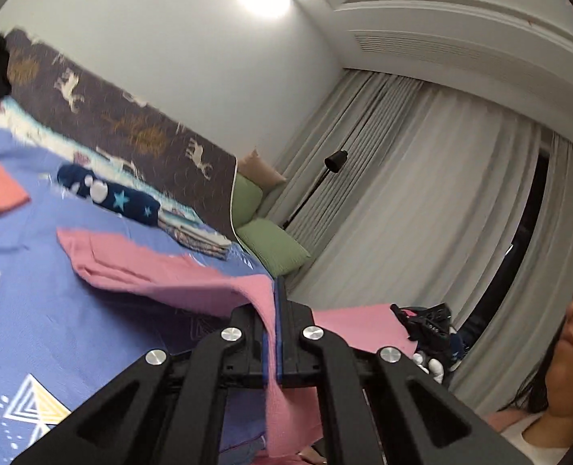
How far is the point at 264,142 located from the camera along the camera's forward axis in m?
1.99

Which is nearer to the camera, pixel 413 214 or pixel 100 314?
pixel 100 314

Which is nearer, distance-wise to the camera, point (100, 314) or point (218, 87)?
point (100, 314)

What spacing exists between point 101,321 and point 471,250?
1.61m

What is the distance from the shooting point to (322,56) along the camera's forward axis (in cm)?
190.7

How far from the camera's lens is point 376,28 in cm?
135.0

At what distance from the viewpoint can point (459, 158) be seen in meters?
1.33

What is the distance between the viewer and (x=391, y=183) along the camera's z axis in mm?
1569

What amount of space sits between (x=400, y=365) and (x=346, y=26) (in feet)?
7.64

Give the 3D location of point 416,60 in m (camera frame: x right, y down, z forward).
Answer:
(1.050, -1.327, 1.401)

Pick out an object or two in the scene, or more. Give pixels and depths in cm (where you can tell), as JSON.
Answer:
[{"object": "pink garment", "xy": [163, 270]}, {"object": "floor lamp", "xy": [315, 185], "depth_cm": 190.6}, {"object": "navy star-print roll", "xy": [110, 198], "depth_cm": 59.6}, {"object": "blue printed bedspread", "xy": [25, 315]}]

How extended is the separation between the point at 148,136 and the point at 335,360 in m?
1.52

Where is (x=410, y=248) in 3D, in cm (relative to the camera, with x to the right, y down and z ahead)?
(75.7, 10.2, 138.7)

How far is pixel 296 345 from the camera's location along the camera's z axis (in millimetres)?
83

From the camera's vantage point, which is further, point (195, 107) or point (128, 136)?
point (195, 107)

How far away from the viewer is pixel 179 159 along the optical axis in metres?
1.39

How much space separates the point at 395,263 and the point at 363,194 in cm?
53.6

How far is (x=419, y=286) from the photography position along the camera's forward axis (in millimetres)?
1291
